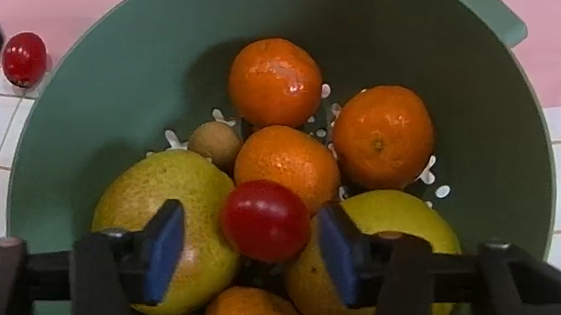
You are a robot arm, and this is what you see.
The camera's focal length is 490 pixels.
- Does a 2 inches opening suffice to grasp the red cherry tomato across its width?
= yes
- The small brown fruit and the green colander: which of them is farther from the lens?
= small brown fruit
